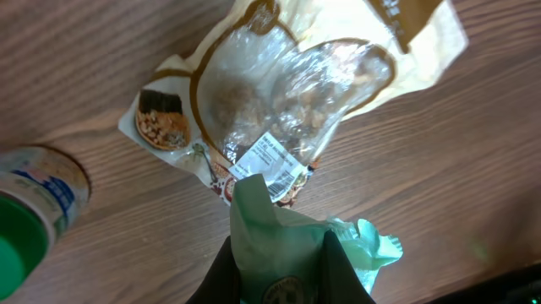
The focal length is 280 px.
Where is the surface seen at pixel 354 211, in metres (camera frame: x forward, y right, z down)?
(0.274, 0.083, 0.059)

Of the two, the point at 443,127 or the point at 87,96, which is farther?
the point at 443,127

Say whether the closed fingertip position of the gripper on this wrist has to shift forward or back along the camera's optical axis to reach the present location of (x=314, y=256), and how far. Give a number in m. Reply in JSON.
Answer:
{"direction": "back", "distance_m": 0.018}

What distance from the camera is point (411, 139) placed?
0.808 ft

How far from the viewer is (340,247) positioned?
7.5cm

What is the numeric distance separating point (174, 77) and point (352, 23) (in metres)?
0.12

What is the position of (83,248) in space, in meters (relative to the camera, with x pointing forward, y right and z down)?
(0.250, -0.173, 0.088)

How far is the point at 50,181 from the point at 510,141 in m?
0.39

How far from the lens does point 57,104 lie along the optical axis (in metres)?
0.19

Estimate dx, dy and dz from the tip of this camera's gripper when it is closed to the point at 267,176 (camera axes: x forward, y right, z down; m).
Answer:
(0.108, -0.002, -0.017)

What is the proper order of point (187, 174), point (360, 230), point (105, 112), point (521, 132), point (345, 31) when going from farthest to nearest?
point (521, 132) → point (187, 174) → point (105, 112) → point (345, 31) → point (360, 230)

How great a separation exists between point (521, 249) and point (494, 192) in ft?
0.38

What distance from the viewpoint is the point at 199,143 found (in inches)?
7.37

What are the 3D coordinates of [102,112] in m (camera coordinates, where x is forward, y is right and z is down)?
(0.201, -0.124, -0.029)

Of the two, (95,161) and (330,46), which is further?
(95,161)

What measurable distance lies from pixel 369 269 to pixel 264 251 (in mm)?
53

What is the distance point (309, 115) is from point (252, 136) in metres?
0.04

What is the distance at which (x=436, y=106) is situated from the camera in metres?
0.24

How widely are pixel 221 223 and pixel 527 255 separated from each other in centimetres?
38.0

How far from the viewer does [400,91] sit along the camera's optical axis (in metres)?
0.22

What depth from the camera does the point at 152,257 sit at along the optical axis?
10.44 inches

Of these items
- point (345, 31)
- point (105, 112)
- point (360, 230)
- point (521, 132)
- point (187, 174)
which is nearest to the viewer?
point (360, 230)

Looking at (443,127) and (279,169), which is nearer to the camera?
(279,169)

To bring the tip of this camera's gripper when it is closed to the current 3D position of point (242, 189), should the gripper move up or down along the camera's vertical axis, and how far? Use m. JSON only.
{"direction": "up", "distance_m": 0.022}

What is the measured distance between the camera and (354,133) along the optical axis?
9.28 inches

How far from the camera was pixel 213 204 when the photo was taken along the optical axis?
0.815ft

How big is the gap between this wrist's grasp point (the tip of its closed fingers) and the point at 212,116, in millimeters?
112
